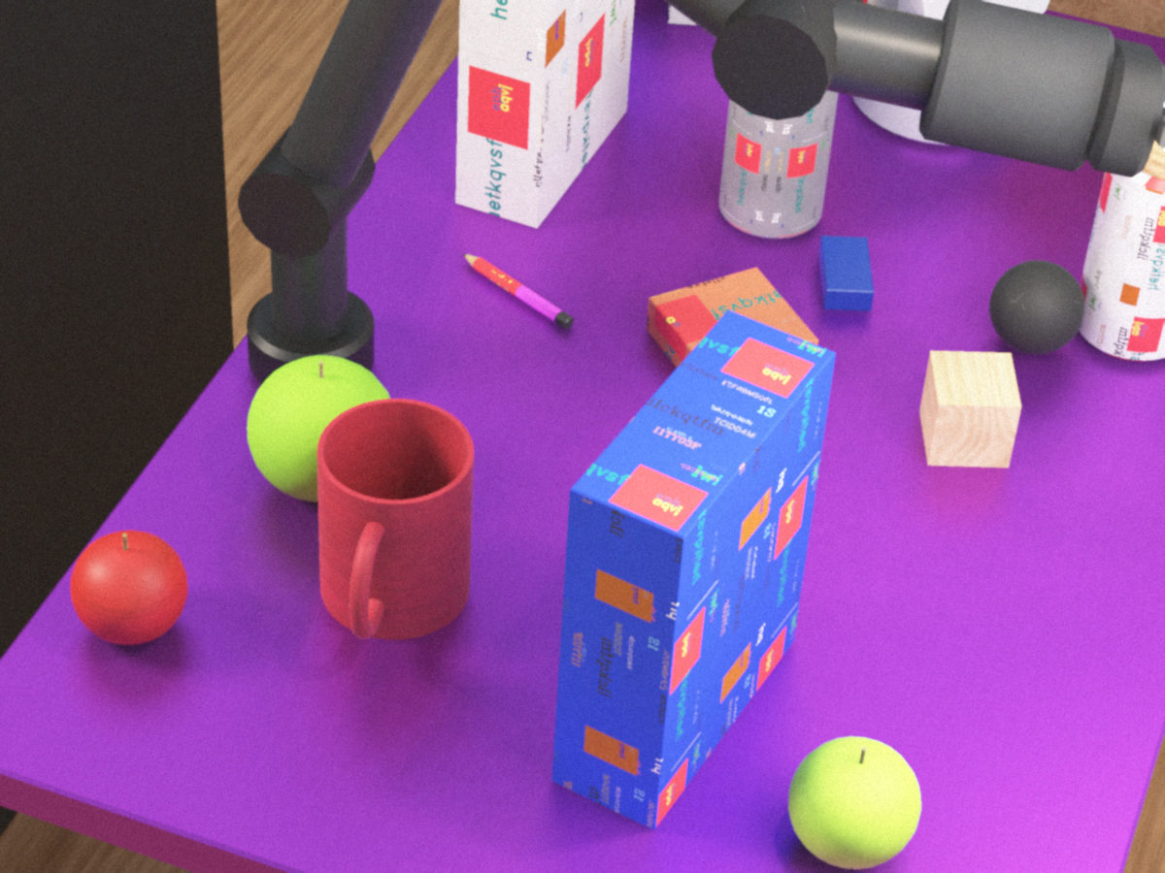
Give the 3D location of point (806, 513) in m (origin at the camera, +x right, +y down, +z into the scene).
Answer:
(0.114, 0.039, 1.377)

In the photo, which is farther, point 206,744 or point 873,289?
point 873,289

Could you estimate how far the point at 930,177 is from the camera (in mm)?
1769

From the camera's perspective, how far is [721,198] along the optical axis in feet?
5.635

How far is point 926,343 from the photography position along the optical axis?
1.642 metres

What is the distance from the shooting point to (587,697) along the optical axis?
1.316 meters

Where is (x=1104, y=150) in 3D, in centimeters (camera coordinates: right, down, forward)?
(23.7, -13.0, 123.1)

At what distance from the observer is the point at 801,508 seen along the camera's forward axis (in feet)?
4.481

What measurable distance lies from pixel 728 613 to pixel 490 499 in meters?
0.241

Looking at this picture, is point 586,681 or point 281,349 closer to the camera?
point 586,681

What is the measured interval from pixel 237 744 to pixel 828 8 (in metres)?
0.476

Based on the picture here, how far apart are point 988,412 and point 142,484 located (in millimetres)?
479

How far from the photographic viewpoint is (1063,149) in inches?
49.20

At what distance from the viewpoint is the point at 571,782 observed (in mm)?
1362

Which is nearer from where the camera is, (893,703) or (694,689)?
(694,689)

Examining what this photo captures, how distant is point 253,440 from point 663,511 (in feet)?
1.108

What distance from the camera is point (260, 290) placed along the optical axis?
282.0 centimetres
